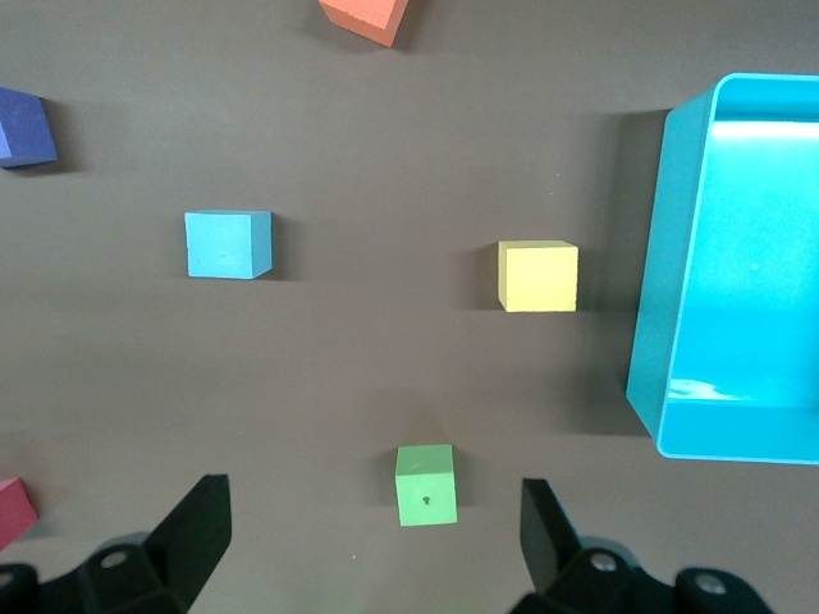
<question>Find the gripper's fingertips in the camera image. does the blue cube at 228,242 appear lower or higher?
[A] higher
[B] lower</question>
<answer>[A]</answer>
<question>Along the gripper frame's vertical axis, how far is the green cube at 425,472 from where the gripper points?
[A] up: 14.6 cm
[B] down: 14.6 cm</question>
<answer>[B]</answer>
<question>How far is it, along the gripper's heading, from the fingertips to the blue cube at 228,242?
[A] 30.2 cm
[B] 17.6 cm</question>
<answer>[A]</answer>
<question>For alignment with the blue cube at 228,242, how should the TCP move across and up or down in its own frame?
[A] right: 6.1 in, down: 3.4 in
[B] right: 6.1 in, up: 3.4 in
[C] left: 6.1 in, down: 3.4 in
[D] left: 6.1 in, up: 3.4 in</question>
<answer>[D]</answer>
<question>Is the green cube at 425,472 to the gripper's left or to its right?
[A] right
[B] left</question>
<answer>[A]</answer>
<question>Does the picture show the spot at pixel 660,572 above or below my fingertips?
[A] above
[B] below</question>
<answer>[B]</answer>
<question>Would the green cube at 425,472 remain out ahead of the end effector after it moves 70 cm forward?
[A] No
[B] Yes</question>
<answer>[A]</answer>
